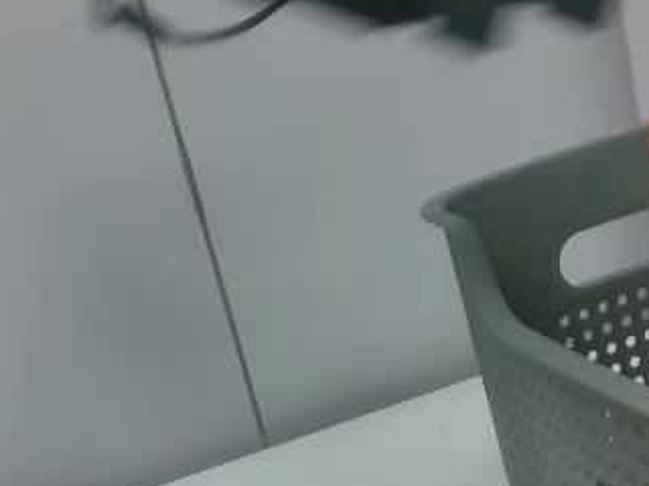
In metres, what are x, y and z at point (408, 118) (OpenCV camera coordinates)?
(0.057, -0.084, 0.852)

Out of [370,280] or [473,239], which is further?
[370,280]

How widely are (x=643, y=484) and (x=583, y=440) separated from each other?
1.55 inches

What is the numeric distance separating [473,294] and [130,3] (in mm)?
392

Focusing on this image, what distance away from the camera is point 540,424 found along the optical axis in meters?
0.47

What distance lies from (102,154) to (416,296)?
244mm

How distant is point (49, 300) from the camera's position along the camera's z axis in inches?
31.30

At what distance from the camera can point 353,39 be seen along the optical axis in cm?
82.8

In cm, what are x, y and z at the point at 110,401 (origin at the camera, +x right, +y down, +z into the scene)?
(-14.5, 10.8, 81.8)

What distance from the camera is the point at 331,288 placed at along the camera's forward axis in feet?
2.81

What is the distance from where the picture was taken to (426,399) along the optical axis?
0.85 meters

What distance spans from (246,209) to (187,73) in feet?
0.32

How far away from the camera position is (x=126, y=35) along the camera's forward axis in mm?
784

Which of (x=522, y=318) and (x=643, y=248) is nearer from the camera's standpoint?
(x=522, y=318)

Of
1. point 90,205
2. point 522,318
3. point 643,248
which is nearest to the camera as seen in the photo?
point 522,318

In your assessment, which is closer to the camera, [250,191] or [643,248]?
[250,191]

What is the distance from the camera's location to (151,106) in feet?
2.61

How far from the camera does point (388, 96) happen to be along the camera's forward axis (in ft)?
2.77

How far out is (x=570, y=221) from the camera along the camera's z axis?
0.57 metres

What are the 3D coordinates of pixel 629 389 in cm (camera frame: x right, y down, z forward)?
(9.3, 4.5, 38.1)

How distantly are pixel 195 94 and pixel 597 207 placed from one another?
31.7 cm

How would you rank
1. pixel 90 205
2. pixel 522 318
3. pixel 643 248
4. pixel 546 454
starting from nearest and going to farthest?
pixel 546 454 → pixel 522 318 → pixel 90 205 → pixel 643 248

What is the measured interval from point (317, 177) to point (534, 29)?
18.0 cm
